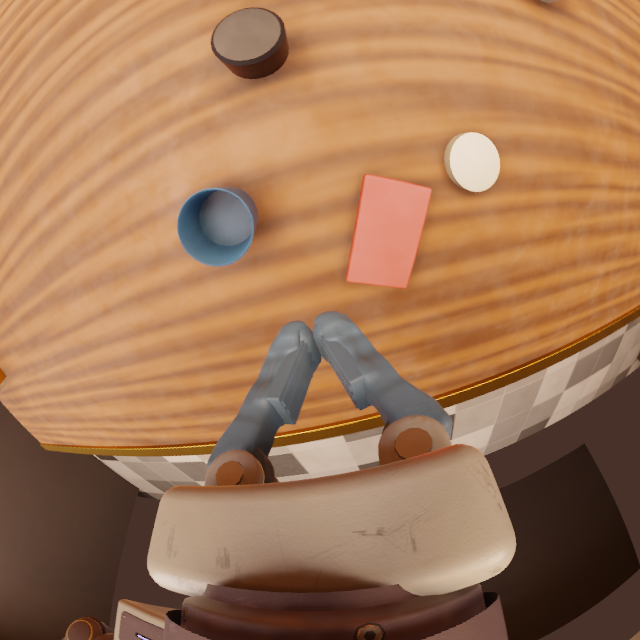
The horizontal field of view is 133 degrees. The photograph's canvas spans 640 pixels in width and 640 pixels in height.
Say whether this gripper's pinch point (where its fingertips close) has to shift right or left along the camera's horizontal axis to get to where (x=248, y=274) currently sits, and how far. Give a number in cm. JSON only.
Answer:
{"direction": "left", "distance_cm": 8.7}

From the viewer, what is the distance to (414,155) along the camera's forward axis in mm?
254

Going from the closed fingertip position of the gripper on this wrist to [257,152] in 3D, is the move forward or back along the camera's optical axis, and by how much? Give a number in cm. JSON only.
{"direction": "forward", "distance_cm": 12.6}

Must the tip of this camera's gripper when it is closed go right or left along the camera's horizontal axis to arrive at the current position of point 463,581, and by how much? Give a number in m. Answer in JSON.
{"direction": "right", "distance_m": 0.023}

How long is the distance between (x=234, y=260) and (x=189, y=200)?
0.076 m

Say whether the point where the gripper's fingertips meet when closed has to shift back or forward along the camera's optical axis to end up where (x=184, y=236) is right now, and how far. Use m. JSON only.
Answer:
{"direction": "forward", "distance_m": 0.126}

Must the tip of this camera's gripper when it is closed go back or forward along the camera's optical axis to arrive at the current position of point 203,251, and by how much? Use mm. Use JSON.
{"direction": "forward", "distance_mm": 147}

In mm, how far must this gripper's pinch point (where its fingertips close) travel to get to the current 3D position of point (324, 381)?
325

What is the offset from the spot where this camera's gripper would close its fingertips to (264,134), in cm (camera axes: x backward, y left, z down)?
(-11.5, 5.7, -20.1)

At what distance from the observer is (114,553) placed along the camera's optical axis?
2.062 m

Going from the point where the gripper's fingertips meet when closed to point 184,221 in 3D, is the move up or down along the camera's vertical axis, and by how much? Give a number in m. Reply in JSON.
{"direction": "up", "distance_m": 0.107}

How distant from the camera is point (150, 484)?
2977 millimetres

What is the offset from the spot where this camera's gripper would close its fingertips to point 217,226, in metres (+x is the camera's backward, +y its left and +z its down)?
(-0.160, 0.114, -0.112)

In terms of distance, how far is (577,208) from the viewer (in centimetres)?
27.2

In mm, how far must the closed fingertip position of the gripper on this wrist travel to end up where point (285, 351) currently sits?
22

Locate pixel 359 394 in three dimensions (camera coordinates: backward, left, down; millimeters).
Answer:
(-87, -13, 24)

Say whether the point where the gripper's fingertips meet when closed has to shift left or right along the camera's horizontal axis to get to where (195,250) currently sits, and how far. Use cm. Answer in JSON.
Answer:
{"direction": "left", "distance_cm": 12.9}

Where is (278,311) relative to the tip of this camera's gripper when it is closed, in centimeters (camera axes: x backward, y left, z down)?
(-23.6, 5.3, -1.8)

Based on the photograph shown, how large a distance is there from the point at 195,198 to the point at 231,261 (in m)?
0.075

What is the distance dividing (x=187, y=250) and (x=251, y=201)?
83 mm
